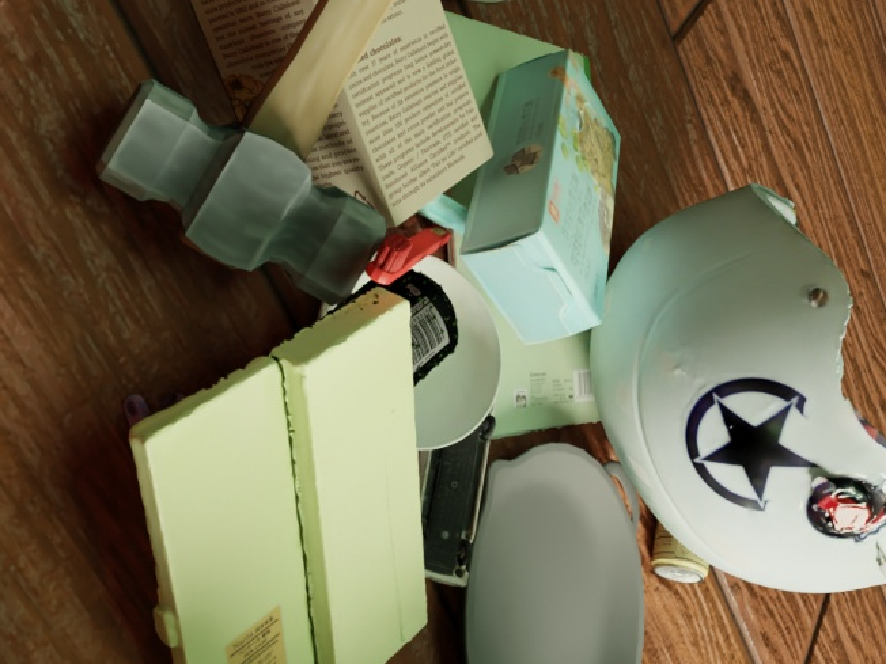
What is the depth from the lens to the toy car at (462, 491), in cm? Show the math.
Edge pixels: (487, 416), (461, 586)
True span across the view ≈ 9.1 cm
Span in pixels = sqrt((487 - 461)^2 + (586 - 416)^2) = 172 px
Focal length ≈ 1250 px
Depth = focal length * true span / span in pixels = 1250 * 9.1 / 172 = 66.1 cm
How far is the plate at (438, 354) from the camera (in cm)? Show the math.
Edge pixels: (429, 255), (467, 438)
True span across the view ≈ 9.5 cm
Span in pixels = sqrt((467 - 429)^2 + (438 - 255)^2) = 187 px
Depth = focal length * true span / span in pixels = 1250 * 9.5 / 187 = 63.5 cm
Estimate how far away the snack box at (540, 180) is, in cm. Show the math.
Edge pixels: (559, 50), (529, 344)
True span across the view ≈ 16.8 cm
Span in pixels = sqrt((559 - 529)^2 + (344 - 50)^2) = 296 px
Depth = focal length * true span / span in pixels = 1250 * 16.8 / 296 = 70.9 cm
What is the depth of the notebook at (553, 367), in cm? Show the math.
Edge pixels: (494, 25), (535, 432)
True span across the view ≈ 25.8 cm
Span in pixels = sqrt((535 - 494)^2 + (432 - 25)^2) = 409 px
Depth = focal length * true span / span in pixels = 1250 * 25.8 / 409 = 78.9 cm
